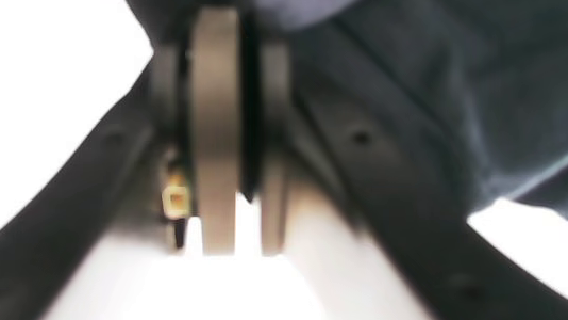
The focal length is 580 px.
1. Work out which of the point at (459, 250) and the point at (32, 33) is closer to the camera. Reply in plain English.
Comparing the point at (459, 250) with the point at (32, 33), the nearer to the camera is the point at (459, 250).
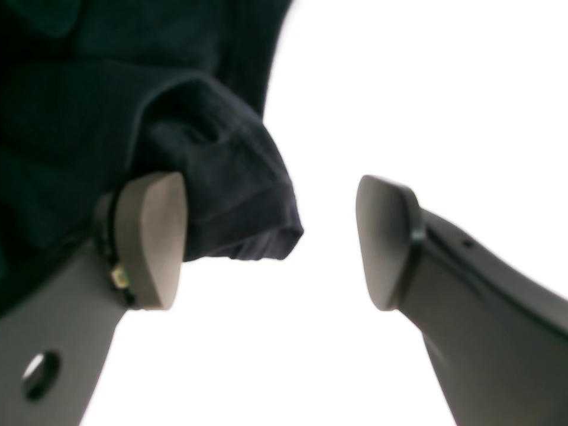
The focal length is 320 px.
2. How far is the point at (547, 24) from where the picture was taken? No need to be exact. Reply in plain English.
The distance between the lens and the point at (547, 24) is 16cm.
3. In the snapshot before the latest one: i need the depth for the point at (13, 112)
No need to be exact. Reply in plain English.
From where the picture was taken, the point at (13, 112) is about 19cm away.
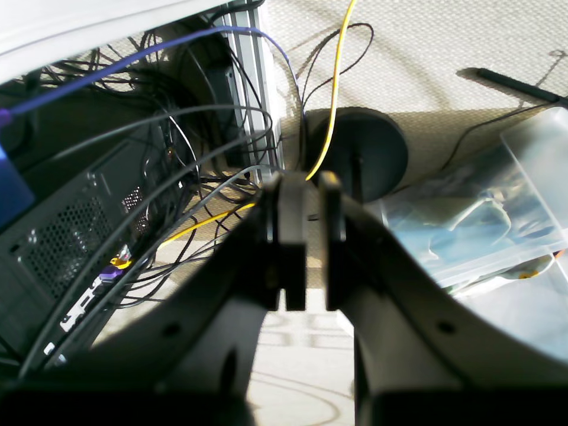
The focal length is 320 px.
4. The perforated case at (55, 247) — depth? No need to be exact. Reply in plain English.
The camera depth at the perforated case at (55, 247) is 38cm.
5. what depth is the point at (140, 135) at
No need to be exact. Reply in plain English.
The distance from the camera to the point at (140, 135) is 48cm.
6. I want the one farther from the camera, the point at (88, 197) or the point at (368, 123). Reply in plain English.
Of the point at (88, 197) and the point at (368, 123), the one farther from the camera is the point at (368, 123).
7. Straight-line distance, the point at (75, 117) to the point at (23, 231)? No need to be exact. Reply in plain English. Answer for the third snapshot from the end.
The point at (75, 117) and the point at (23, 231) are 13cm apart.
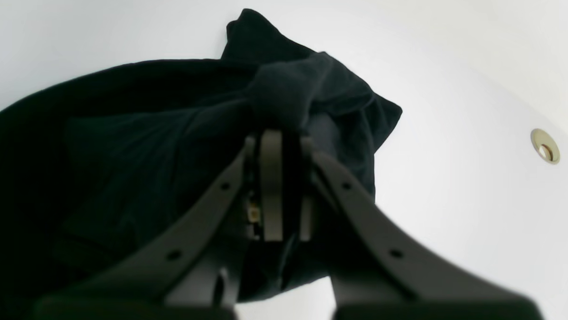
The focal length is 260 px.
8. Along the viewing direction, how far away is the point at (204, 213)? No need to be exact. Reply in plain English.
Relative to the camera, the point at (204, 213) sits at a depth of 7cm.
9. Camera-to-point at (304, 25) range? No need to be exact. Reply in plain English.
The point at (304, 25) has a depth from the camera of 39cm.
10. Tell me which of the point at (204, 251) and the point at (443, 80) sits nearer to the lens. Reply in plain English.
Checking the point at (204, 251) against the point at (443, 80), the one with less depth is the point at (204, 251).
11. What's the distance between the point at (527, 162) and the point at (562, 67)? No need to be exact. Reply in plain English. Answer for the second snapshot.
The distance from the point at (527, 162) to the point at (562, 67) is 5cm.
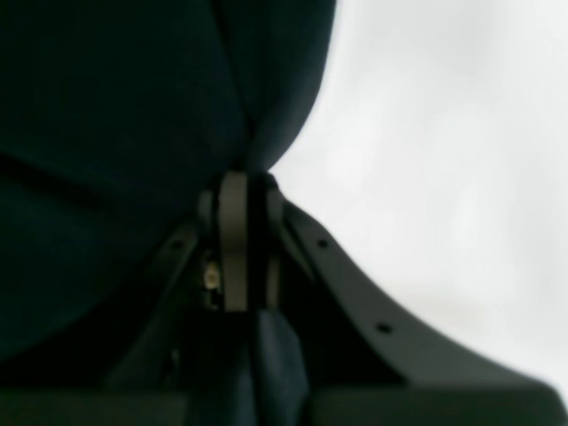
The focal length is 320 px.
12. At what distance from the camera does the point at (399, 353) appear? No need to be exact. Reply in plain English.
The camera depth at the point at (399, 353) is 5cm.
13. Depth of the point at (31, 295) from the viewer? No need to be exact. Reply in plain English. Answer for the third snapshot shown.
By my estimate, the point at (31, 295) is 36cm from the camera.
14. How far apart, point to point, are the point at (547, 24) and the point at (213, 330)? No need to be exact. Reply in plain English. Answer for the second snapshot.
The distance from the point at (547, 24) to the point at (213, 330) is 22cm.
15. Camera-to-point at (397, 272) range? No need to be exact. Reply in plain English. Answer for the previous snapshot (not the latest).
The camera is separated from the point at (397, 272) by 5cm.
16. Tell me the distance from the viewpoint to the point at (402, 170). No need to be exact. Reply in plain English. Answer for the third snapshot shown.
By my estimate, the point at (402, 170) is 58cm from the camera.
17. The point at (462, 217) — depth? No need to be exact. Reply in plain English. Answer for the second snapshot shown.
The photo places the point at (462, 217) at a depth of 17cm.
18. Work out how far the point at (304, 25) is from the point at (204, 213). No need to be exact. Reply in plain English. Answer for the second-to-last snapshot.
The direct distance between the point at (304, 25) and the point at (204, 213) works out to 39cm.
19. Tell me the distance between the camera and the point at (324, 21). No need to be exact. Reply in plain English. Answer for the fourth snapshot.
The camera sees the point at (324, 21) at a depth of 41cm.
